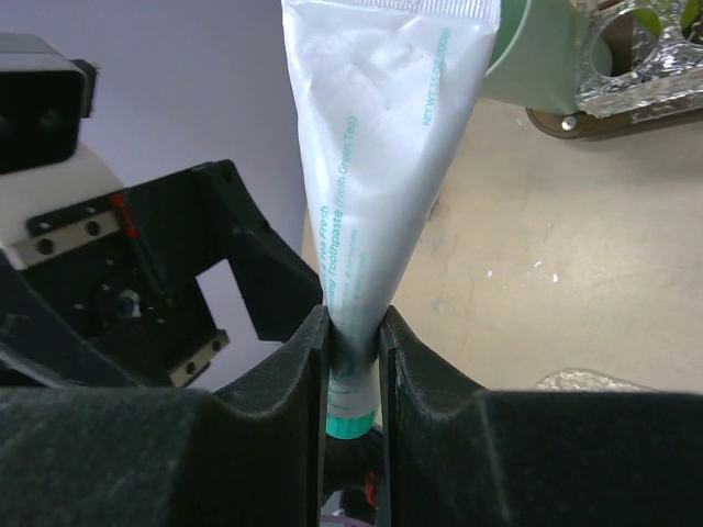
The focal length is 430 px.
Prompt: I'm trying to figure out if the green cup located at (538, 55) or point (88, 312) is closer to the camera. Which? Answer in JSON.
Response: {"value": "point (88, 312)"}

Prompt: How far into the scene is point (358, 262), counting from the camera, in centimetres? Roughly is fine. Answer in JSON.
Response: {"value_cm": 12}

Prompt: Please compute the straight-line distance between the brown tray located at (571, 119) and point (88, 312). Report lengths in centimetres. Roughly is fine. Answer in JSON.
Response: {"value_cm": 36}

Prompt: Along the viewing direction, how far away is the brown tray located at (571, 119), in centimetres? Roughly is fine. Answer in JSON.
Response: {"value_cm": 35}

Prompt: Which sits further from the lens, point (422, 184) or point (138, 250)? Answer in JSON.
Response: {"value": "point (138, 250)"}

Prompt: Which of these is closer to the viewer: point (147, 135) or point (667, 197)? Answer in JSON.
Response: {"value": "point (667, 197)"}

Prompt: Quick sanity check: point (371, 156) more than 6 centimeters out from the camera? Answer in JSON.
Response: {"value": true}

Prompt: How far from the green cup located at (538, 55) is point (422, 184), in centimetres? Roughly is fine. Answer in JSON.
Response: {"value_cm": 22}

